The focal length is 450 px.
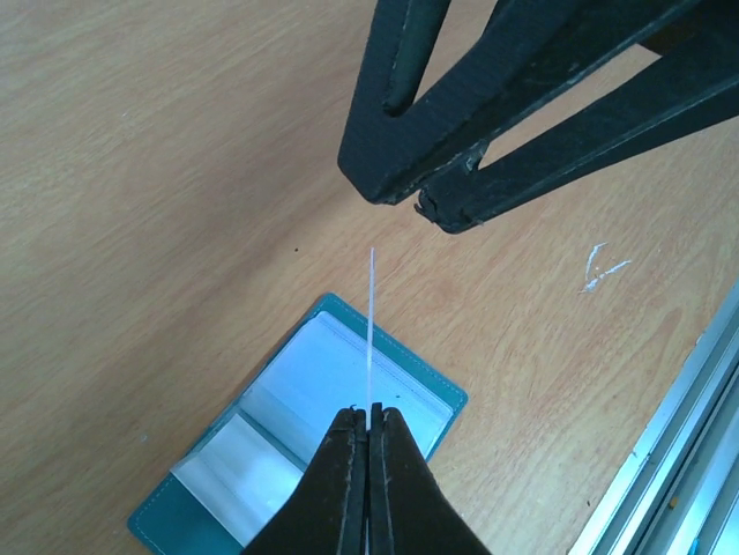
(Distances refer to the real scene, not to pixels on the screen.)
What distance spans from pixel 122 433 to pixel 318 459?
0.213 m

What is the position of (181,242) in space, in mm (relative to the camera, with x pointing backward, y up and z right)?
(-288, 20, -117)

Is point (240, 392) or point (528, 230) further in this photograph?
point (528, 230)

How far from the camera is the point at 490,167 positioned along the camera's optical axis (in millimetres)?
99

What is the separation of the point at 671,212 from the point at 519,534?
25.8 centimetres

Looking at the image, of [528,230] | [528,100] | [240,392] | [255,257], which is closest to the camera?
[528,100]

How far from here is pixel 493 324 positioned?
28.4 centimetres

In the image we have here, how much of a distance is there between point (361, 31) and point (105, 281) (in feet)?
0.946

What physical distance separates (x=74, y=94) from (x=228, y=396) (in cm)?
25.6

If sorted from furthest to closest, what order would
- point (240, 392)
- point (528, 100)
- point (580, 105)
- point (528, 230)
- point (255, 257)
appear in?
point (580, 105), point (528, 230), point (255, 257), point (240, 392), point (528, 100)

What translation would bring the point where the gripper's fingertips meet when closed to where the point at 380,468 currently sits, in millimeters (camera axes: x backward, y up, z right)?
(23, 2, 2)

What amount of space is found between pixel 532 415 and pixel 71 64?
412 millimetres

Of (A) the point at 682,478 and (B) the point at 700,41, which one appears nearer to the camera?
(B) the point at 700,41

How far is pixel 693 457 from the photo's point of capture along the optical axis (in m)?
0.263

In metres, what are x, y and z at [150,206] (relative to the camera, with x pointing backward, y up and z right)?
(-0.297, 0.045, -0.142)

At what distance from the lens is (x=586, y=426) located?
10.35 inches

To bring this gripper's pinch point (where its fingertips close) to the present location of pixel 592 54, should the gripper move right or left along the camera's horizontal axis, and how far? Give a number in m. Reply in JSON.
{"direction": "right", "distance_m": 0.030}

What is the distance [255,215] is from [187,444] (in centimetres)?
14.5

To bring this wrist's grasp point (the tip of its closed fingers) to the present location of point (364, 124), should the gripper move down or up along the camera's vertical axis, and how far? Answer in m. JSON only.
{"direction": "up", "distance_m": 0.062}

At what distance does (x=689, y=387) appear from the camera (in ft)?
0.918

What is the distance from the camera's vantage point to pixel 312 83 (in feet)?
1.170

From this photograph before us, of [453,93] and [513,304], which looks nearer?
[453,93]

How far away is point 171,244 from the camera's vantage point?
28.7 cm

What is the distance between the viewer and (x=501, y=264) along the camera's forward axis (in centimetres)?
30.3

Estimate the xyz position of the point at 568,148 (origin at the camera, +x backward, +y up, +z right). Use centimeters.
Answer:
(-9.1, 2.5, 4.1)

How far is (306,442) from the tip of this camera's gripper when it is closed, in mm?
152

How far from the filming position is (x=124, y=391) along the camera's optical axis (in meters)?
0.246
